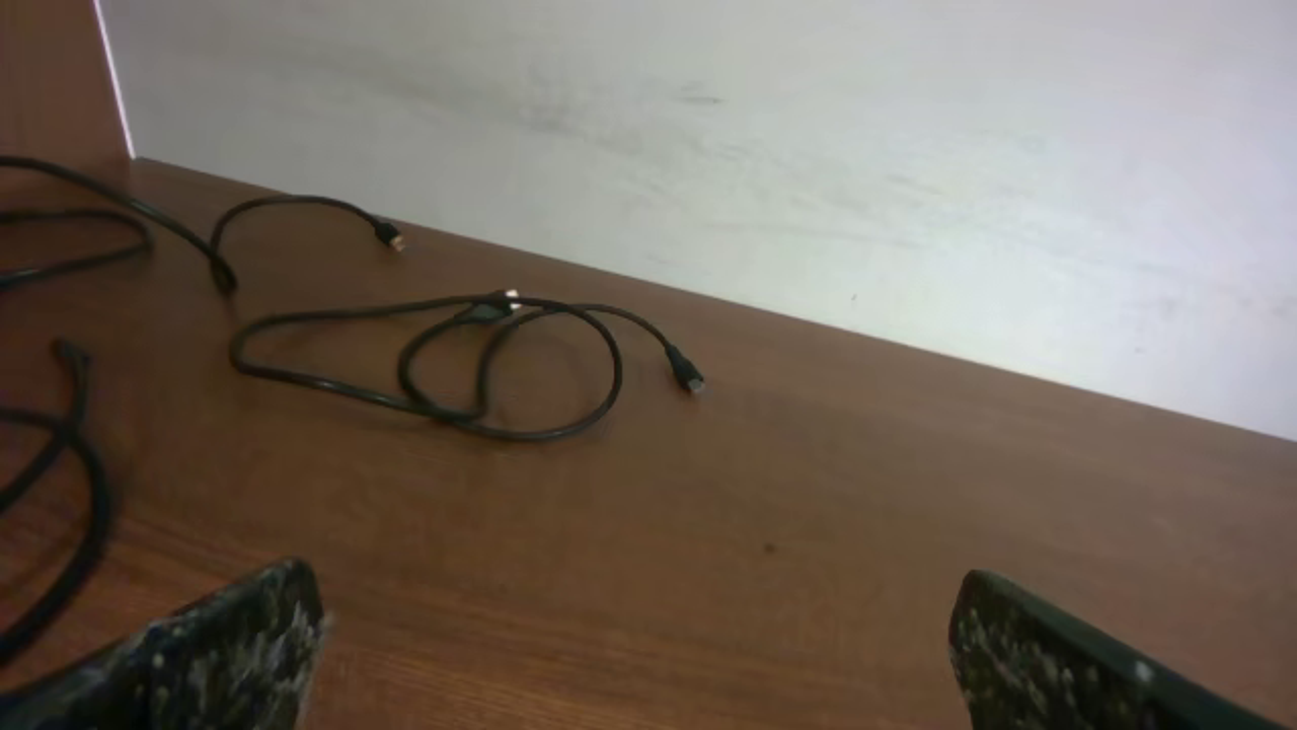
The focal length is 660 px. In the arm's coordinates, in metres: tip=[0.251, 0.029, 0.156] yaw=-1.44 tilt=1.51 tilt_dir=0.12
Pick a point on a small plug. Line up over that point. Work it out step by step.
Small plug: pixel (685, 374)
Going straight down, the gripper lands: below the image
Gap right in the image ≈ 0.057 m
Gap up in the image ≈ 0.351 m
Image right, in the arm's axes = (cos(yaw), sin(yaw)) = (cos(-1.44), sin(-1.44)) = (0.130, -0.991)
Image up, in the arm's axes = (-sin(yaw), cos(yaw)) = (0.991, 0.130)
Move = gap right × image right + gap up × image up = 0.057 × (0.130, -0.991) + 0.351 × (0.991, 0.130) = (0.355, -0.011) m
New position = tip + move = (0.251, 0.029) + (0.355, -0.011) = (0.606, 0.018) m
Length of the move = √(0.355² + (-0.011)²) = 0.355 m
Lined up already (within 0.02 m)? 0.355 ≥ 0.02, so no
